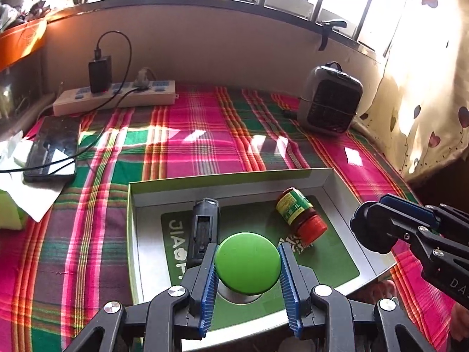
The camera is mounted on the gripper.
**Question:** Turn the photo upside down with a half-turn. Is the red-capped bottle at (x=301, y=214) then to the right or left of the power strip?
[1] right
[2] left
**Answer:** 2

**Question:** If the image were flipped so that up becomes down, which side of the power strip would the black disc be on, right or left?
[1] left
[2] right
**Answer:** 2

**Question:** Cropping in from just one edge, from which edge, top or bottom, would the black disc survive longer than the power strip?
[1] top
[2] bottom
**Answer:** 1

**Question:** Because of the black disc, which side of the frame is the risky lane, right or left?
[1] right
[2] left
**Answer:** 1

